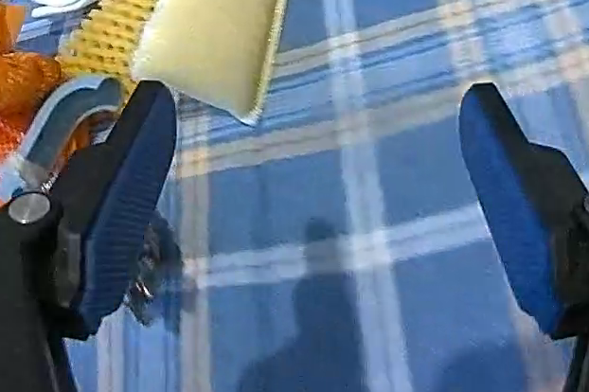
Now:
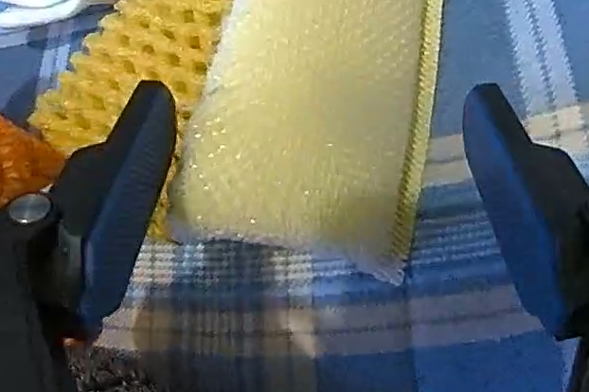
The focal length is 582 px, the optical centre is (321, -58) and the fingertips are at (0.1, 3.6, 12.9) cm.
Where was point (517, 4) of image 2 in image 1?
out of view
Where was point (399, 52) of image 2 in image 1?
[255, 4]
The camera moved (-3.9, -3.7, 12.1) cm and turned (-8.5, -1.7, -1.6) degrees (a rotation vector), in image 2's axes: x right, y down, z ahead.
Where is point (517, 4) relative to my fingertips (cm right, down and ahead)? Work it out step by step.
Same point in image 1: out of view, so can't triangulate
Depth ≈ 14.3 cm
Right of the camera ≈ 5.0 cm
Down from the camera ≈ 1.6 cm
From the fingertips = (right, down, depth) − fingertips = (5.0, 1.6, 14.3) − (0.1, 3.6, 12.9) = (4.9, -2.0, 1.4) cm
Would the fingertips close on that exact spot? no
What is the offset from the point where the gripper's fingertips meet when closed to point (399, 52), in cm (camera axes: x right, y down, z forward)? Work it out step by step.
Same point in image 1: (255, 4)
Lens distortion: small
Without the rotation = (255, 4) rotated by (8.5, 1.7, 1.6) degrees = (272, -84)
Parallax in y = -84 − 52 = -136 px
Pixels from centre = -84 − (-58) = -26 px
Depth = (focal length × move down − pixels from centre × move ahead) ÷ parallax = (582 × (-3.7) − (-26) × 12.1) ÷ (-136) = (-2153.4 − (-314.6)) ÷ (-136) = -1838.8 ÷ (-136) = 13.5 cm
Right of the camera = (x − centre x) × depth ÷ focal length = (399 − 321) × 13.5 ÷ 582 = 1.8 cm
Down from the camera = (y − centre y) × depth ÷ focal length = (52 − (-58)) × 13.5 ÷ 582 = 2.6 cm
From the fingertips = (right, down, depth) − fingertips = (1.8, 2.6, 13.5) − (0.1, 3.6, 12.9) = (1.7, -1.0, 0.6) cm
Would the fingertips close on that exact spot? maybe
